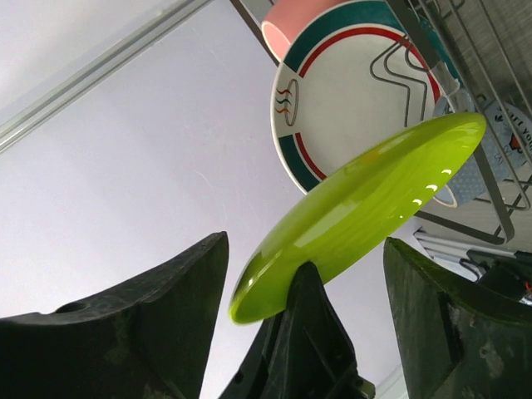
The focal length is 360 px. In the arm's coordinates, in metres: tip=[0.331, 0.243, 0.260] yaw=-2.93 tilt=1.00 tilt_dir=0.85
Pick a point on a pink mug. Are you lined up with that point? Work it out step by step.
Pink mug: pixel (290, 21)
Where the gripper would land if it went straight down: right of the picture
Error right in the picture ≈ -0.174 m
Error up in the picture ≈ -0.149 m
Picture right, in the arm's axes = (cos(yaw), sin(yaw)) = (cos(-2.93), sin(-2.93)) = (-0.978, -0.210)
Picture up, in the arm's axes = (-sin(yaw), cos(yaw)) = (0.210, -0.978)
Move = error right * picture right + error up * picture up = -0.174 * (-0.978, -0.210) + (-0.149) * (0.210, -0.978) = (0.139, 0.182) m
Target = tip + move = (0.331, 0.243) + (0.139, 0.182) = (0.470, 0.425) m
Distance to move = sqrt(0.139^2 + 0.182^2) = 0.229 m
Lined up (within 0.02 m)? 0.229 >= 0.02, so no
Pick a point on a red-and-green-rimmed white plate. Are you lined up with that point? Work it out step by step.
Red-and-green-rimmed white plate: pixel (337, 112)
Where the gripper would land if it went straight down: right of the picture
Error right in the picture ≈ -0.085 m
Error up in the picture ≈ -0.172 m
Picture right, in the arm's axes = (cos(yaw), sin(yaw)) = (cos(-2.93), sin(-2.93)) = (-0.978, -0.210)
Picture up, in the arm's axes = (-sin(yaw), cos(yaw)) = (0.210, -0.978)
Move = error right * picture right + error up * picture up = -0.085 * (-0.978, -0.210) + (-0.172) * (0.210, -0.978) = (0.047, 0.186) m
Target = tip + move = (0.331, 0.243) + (0.047, 0.186) = (0.378, 0.429) m
Distance to move = sqrt(0.047^2 + 0.186^2) = 0.192 m
Lined up (within 0.02 m)? 0.192 >= 0.02, so no
